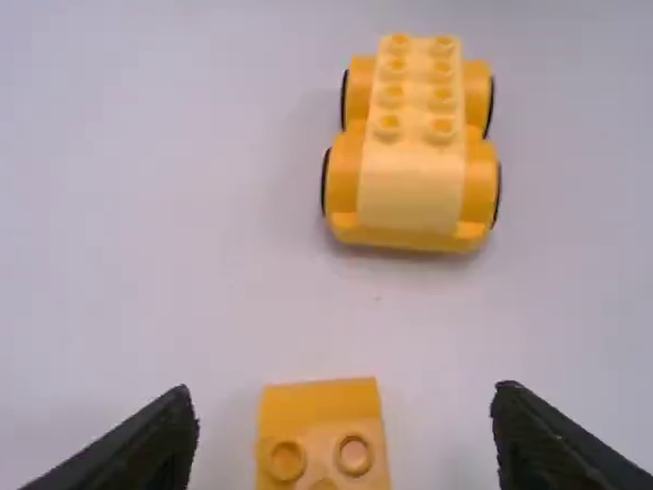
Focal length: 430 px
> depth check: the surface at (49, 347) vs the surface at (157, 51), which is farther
The surface at (157, 51).
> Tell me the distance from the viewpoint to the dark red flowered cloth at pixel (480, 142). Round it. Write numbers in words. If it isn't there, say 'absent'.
absent
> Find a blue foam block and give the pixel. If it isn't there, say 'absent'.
absent
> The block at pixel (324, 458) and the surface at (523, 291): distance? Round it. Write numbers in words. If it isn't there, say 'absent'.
Nine centimetres.
